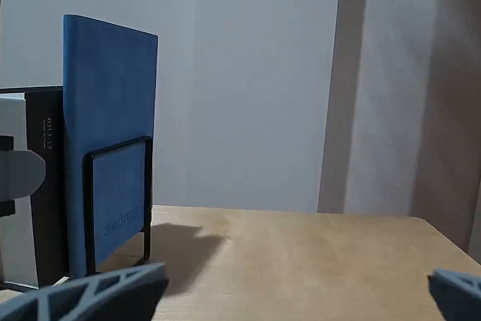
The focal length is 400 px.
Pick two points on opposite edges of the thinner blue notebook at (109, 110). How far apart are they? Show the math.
Actual span ≈ 20.9 cm
Edge pixels: (109, 256), (110, 23)
Apparent span = √((110 - 109)² + (256 - 23)²) = 233 px
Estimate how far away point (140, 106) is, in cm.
40.2
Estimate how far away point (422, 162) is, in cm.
175.8
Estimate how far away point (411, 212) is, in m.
1.793
